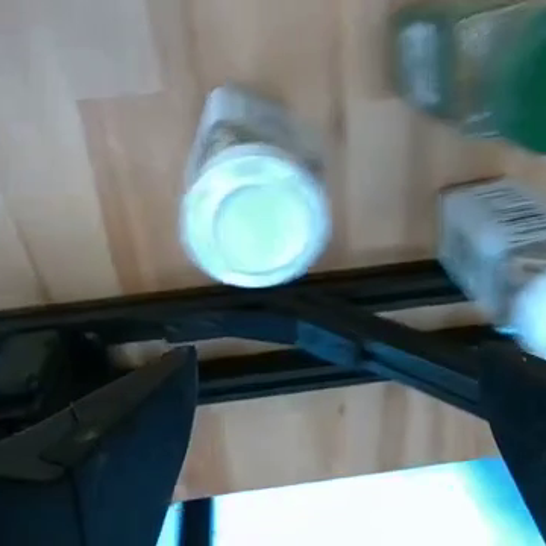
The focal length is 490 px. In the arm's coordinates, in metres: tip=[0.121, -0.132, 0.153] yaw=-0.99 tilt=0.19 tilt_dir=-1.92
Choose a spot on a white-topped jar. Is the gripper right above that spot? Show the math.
White-topped jar: at (252, 220)
Going straight down, the gripper lands at: (299, 256)
Gap right in the picture ≈ -0.014 m
Gap up in the picture ≈ 0.013 m
Picture right, in the arm's axes = (cos(yaw), sin(yaw)) = (cos(-0.99), sin(-0.99)) = (0.549, -0.836)
Picture up, in the arm's axes = (-sin(yaw), cos(yaw)) = (0.836, 0.549)
Move = gap right × picture right + gap up × picture up = -0.014 × (0.549, -0.836) + 0.013 × (0.836, 0.549) = (0.003, 0.019) m
New position = tip + move = (0.121, -0.132) + (0.003, 0.019) = (0.124, -0.113) m
Length of the move = √(0.003² + 0.019²) = 0.019 m
Lined up (within 0.02 m)? 0.019 < 0.02, so yes
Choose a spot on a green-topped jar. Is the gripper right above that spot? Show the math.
Green-topped jar: at (527, 61)
Going straight down, the gripper lands at: (299, 256)
Gap right in the picture ≈ 0.072 m
Gap up in the picture ≈ 0.055 m
Picture right, in the arm's axes = (cos(yaw), sin(yaw)) = (cos(-0.99), sin(-0.99)) = (0.549, -0.836)
Picture up, in the arm's axes = (-sin(yaw), cos(yaw)) = (0.836, 0.549)
Move = gap right × picture right + gap up × picture up = 0.072 × (0.549, -0.836) + 0.055 × (0.836, 0.549) = (0.086, -0.030) m
New position = tip + move = (0.121, -0.132) + (0.086, -0.030) = (0.207, -0.162) m
Length of the move = √(0.086² + (-0.030)²) = 0.091 m
Lined up (within 0.02 m)? 0.091 ≥ 0.02, so no
